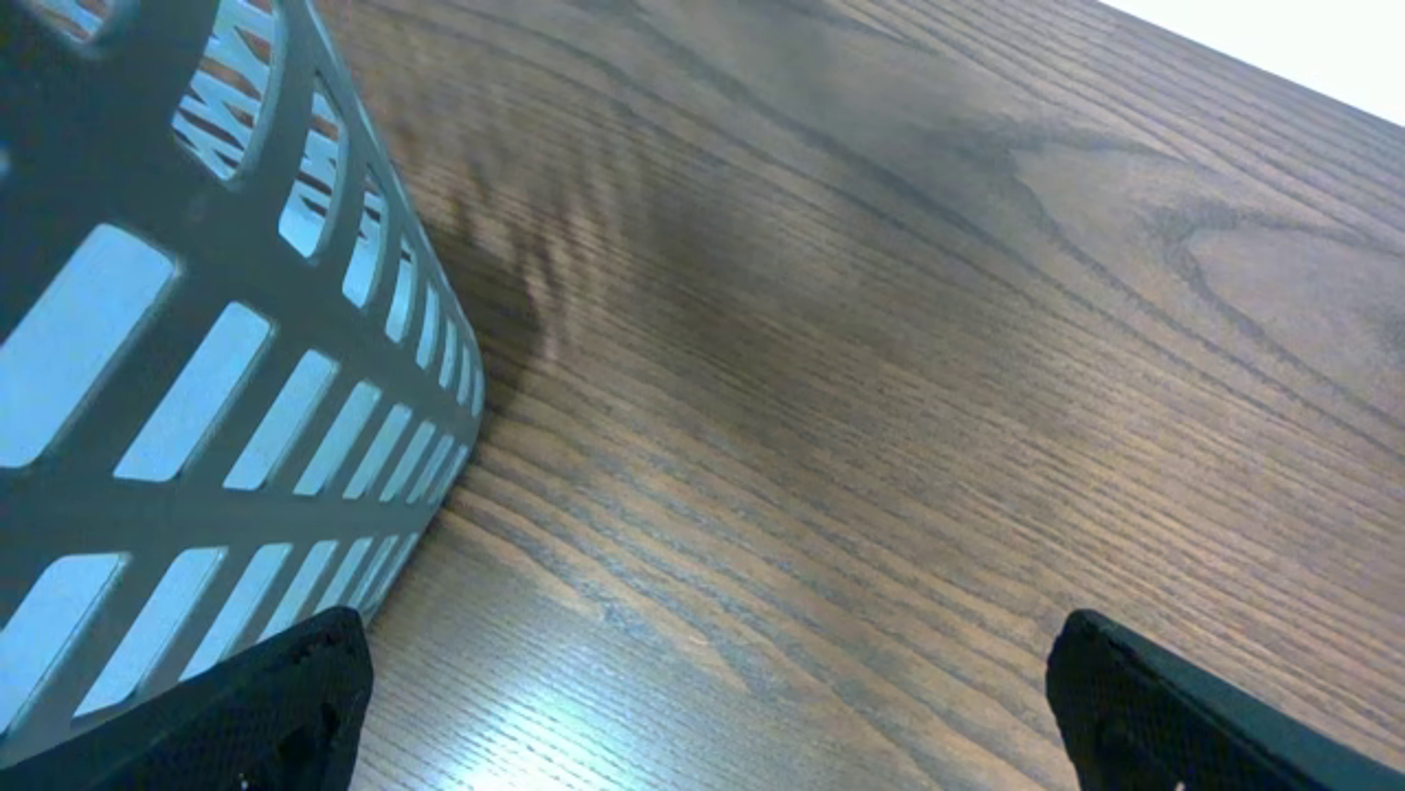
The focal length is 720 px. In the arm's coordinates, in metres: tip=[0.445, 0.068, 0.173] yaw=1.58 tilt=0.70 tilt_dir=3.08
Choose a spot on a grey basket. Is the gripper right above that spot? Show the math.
Grey basket: pixel (242, 365)
Where the gripper would land: (676, 602)
Offset right in the image ~ -0.065 m
Offset up in the image ~ 0.037 m
Image right, in the arm's axes = (cos(yaw), sin(yaw)) = (cos(1.58), sin(1.58)) = (-0.009, 1.000)
Image up, in the arm's axes = (-sin(yaw), cos(yaw)) = (-1.000, -0.009)
Move = offset right * image right + offset up * image up = -0.065 * (-0.009, 1.000) + 0.037 * (-1.000, -0.009) = (-0.036, -0.065) m
New position = tip + move = (0.445, 0.068) + (-0.036, -0.065) = (0.409, 0.003) m
Length of the move = sqrt((-0.036)**2 + (-0.065)**2) = 0.074 m
Lined up (within 0.02 m)? 0.074 >= 0.02, so no
